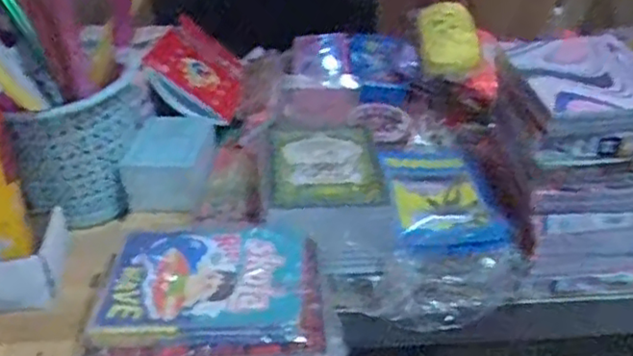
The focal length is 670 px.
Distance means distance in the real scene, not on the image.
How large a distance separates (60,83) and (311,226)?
0.53 metres

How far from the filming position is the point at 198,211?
975 millimetres

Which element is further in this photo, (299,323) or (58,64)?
(58,64)

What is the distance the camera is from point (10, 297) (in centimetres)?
84.9

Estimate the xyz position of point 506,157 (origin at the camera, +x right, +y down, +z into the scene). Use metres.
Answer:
(0.255, -0.028, 0.902)

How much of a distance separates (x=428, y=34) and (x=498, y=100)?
156 millimetres

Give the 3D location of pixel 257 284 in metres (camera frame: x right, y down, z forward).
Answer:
(-0.064, 0.115, 0.725)

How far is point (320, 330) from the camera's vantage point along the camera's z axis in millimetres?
691

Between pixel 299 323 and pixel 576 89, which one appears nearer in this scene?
pixel 299 323

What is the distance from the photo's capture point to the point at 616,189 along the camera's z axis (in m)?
0.81

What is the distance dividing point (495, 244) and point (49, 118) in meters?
0.60

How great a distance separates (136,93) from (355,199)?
0.47m

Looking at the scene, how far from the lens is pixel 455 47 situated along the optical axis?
1003 millimetres

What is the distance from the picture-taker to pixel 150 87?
1104mm

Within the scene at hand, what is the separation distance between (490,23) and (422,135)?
0.746 ft

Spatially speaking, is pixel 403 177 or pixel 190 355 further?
pixel 403 177

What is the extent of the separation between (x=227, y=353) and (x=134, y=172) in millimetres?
400

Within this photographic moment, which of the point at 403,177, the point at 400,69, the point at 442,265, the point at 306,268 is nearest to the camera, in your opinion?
the point at 306,268

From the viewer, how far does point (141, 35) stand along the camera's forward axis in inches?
43.08

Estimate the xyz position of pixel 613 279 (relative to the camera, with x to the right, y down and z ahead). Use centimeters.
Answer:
(38.7, 13.2, 87.7)

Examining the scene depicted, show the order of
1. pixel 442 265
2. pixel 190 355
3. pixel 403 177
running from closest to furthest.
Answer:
pixel 190 355, pixel 442 265, pixel 403 177

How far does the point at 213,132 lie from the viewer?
110.6cm

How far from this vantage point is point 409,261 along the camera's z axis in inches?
33.04
